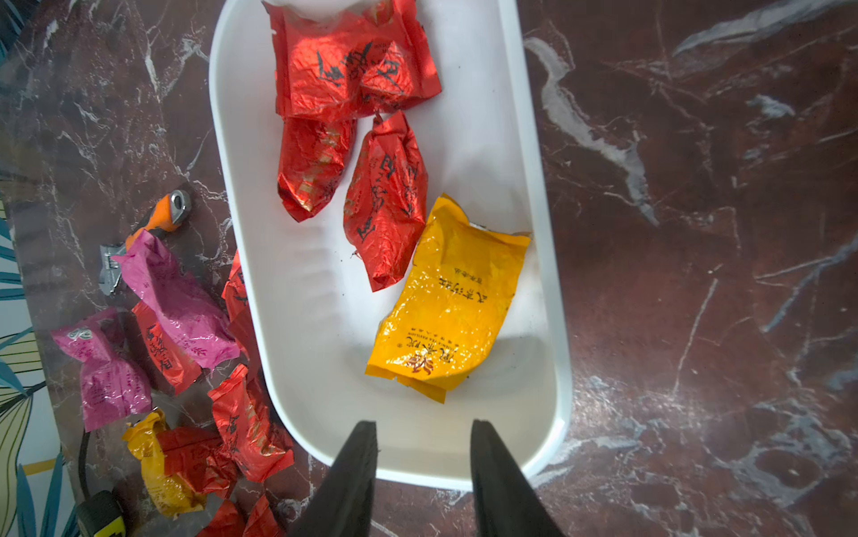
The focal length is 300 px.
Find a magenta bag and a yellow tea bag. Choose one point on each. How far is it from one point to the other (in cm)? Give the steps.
Magenta bag: at (114, 385), depth ≈ 33.0 cm
Yellow tea bag: at (436, 336), depth ≈ 16.9 cm
Gap across the image ≈ 35.6 cm
Depth gap = 33.0 - 16.9 = 16.1 cm
Total distance = √(gap across the image² + depth gap²) = √(35.6² + 16.1²) = 39.1 cm
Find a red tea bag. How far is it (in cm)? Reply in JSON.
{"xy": [385, 198], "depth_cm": 16.4}
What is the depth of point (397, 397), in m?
0.205
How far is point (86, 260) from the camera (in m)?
0.393
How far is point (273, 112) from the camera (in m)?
0.191
